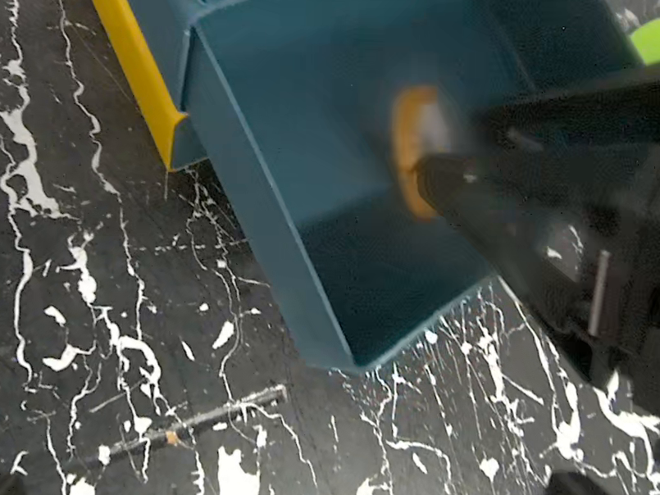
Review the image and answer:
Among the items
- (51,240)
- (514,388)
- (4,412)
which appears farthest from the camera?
(514,388)

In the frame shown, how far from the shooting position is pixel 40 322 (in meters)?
0.27

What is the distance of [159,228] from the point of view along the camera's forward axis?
0.30m

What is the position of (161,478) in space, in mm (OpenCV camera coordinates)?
(-84, 105, 276)

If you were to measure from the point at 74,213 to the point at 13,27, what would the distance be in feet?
0.36

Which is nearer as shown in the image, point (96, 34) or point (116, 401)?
point (116, 401)

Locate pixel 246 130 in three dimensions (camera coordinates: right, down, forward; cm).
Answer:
(-2.8, -3.6, 17.7)

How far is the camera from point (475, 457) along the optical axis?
0.33 m

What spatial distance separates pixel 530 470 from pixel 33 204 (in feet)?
1.02

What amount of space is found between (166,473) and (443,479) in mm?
151

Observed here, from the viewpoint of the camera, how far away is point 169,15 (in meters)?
0.17

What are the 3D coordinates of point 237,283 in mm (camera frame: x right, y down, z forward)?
(-53, 17, 307)

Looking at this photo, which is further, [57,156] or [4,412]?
[57,156]

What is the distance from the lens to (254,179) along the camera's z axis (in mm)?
190

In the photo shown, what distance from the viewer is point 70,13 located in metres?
0.31

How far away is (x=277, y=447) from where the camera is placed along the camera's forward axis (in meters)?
0.30

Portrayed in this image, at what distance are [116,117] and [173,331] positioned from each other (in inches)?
4.66

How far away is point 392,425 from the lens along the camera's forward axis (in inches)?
12.60

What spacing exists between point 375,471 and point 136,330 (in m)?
0.15

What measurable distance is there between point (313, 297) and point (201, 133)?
0.09 meters

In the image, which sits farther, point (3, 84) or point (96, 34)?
point (96, 34)

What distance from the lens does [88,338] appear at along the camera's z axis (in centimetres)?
27.7

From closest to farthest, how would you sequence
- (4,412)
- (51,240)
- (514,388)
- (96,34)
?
(4,412)
(51,240)
(96,34)
(514,388)
